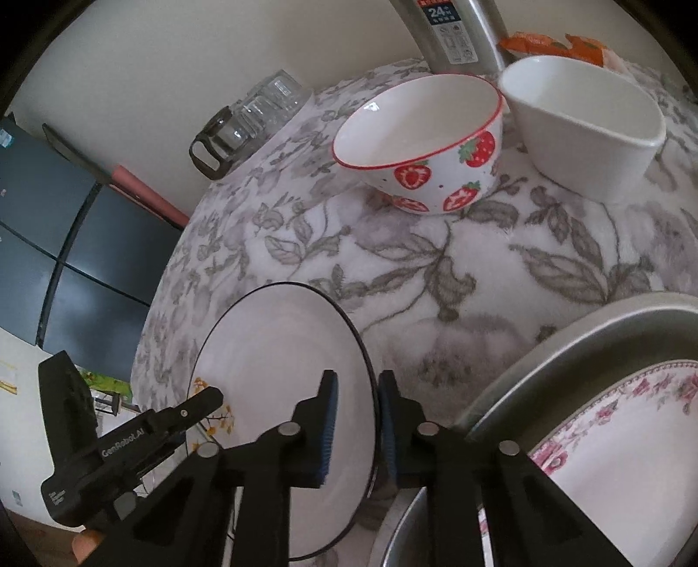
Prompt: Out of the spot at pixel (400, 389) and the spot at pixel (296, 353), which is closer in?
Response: the spot at pixel (400, 389)

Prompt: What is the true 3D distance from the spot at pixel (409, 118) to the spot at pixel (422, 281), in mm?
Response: about 136 mm

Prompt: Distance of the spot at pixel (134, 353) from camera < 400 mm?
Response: no

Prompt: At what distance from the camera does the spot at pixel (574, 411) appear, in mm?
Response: about 66 mm

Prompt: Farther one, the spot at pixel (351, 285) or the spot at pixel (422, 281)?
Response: the spot at pixel (351, 285)

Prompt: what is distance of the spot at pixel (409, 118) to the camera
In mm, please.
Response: about 171 mm

